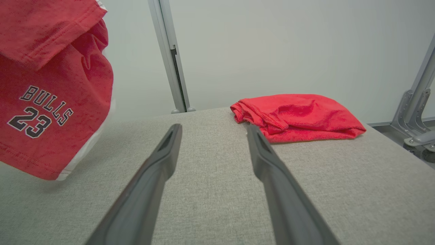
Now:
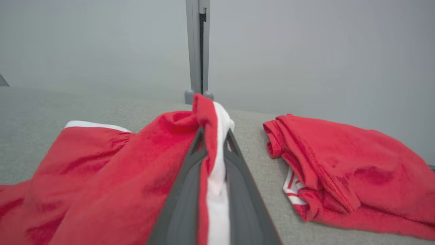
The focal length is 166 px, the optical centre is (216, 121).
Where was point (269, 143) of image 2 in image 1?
[235, 115]
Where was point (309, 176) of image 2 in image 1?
[256, 119]
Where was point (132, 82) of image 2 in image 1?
[125, 115]
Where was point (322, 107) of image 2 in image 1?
hidden
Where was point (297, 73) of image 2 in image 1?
[254, 77]
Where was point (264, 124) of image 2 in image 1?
[231, 106]
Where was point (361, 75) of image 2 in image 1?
[300, 67]
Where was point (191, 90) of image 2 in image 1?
[176, 110]
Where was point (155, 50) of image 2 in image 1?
[141, 84]
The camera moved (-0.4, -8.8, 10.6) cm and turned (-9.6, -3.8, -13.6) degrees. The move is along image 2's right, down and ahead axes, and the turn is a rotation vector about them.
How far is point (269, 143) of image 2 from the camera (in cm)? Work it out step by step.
Match in image 1: (235, 115)
Lens distortion: small
Corrected for the turn = (235, 115) rotated by (9.6, 3.8, 13.6) degrees = (251, 93)
Disparity in y = 93 - 143 = -50 px
Pixels from centre = 93 - 121 = -28 px
Depth = (focal length * move down - pixels from centre * move ahead) / disparity = (166 * (-8.8) - (-28) * 10.6) / (-50) = (-1460.8 - (-296.8)) / (-50) = -1164 / (-50) = 23.3 cm
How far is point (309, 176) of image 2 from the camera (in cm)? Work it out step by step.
Match in image 1: (256, 119)
Lens distortion: small
Corrected for the turn = (256, 119) rotated by (9.6, 3.8, 13.6) degrees = (271, 102)
Disparity in y = 102 - 176 = -74 px
Pixels from centre = 102 - 121 = -19 px
Depth = (focal length * move down - pixels from centre * move ahead) / disparity = (166 * (-8.8) - (-19) * 10.6) / (-74) = (-1460.8 - (-201.4)) / (-74) = -1259.4 / (-74) = 17.0 cm
